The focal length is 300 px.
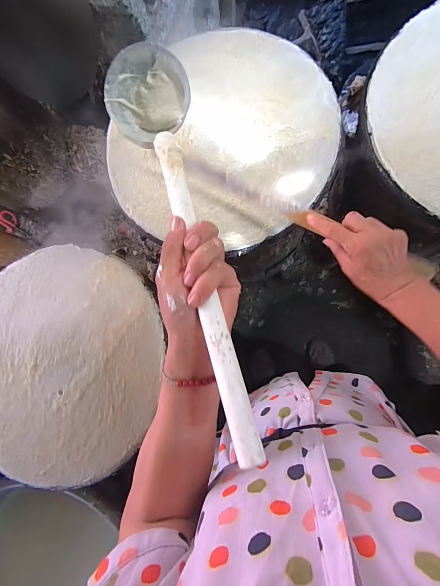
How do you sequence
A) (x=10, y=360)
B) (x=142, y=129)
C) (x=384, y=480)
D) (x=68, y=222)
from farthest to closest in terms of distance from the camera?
(x=68, y=222) > (x=10, y=360) > (x=142, y=129) > (x=384, y=480)

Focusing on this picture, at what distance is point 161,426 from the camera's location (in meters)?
0.280

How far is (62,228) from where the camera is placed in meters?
1.229

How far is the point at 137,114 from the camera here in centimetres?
32.5

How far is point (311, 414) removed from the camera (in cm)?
36.5

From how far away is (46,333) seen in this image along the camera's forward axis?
482mm

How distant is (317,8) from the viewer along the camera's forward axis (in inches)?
48.05

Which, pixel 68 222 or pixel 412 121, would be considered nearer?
pixel 412 121

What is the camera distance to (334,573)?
0.170 meters

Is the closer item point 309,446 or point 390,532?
point 390,532

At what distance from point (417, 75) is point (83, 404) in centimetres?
69.9

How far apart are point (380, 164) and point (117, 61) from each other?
0.374m

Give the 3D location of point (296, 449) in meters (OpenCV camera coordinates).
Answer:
(0.073, 0.149, 0.282)

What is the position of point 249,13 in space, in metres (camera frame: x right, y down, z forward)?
(0.136, -1.299, 1.377)

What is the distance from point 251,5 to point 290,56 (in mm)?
1305

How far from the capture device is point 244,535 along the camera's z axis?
0.208 m

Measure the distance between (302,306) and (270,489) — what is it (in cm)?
103.0

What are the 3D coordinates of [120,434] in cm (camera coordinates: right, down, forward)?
(-15.3, 21.7, 45.6)

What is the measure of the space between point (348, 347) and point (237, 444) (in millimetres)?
1115

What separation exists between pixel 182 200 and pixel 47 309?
35.2 cm

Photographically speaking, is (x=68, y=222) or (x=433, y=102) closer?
(x=433, y=102)

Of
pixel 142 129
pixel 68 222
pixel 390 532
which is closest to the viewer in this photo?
pixel 390 532

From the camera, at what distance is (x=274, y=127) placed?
46.6cm
